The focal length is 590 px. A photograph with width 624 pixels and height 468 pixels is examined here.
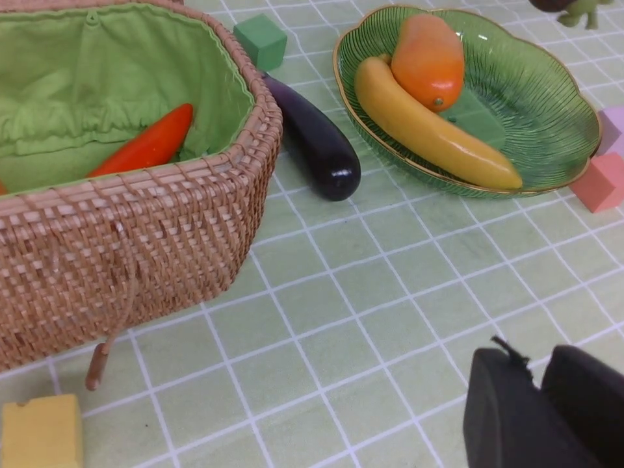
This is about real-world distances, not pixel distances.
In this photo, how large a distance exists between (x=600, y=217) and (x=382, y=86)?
0.23 metres

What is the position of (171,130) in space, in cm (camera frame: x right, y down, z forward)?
(-9.6, -7.1, 40.4)

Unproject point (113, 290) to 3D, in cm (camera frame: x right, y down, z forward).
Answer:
(-11.0, 3.1, 32.3)

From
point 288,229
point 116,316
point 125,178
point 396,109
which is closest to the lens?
point 125,178

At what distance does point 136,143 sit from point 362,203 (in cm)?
18.7

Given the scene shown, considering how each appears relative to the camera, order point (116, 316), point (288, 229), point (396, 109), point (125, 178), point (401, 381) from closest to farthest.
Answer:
point (125, 178), point (116, 316), point (401, 381), point (288, 229), point (396, 109)

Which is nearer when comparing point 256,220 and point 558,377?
point 558,377

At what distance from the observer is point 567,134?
56.6 cm

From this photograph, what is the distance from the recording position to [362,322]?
1.351ft

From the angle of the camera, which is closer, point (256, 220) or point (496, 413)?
point (496, 413)

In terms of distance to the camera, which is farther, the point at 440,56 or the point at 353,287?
the point at 440,56

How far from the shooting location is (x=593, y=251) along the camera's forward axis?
1.675 ft

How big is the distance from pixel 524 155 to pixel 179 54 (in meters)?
0.33

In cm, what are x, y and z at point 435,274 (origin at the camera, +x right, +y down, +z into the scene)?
(9.5, 3.1, 45.4)

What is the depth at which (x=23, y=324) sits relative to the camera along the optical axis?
308 mm

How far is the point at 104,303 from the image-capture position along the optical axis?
12.95 inches

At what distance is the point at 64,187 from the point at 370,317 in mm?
228

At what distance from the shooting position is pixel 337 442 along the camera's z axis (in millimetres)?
355

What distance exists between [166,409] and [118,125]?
0.697 ft

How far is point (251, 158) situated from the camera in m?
0.32

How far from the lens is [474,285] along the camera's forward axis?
45.6 cm

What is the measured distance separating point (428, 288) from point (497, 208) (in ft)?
0.40

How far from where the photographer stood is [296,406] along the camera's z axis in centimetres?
36.3
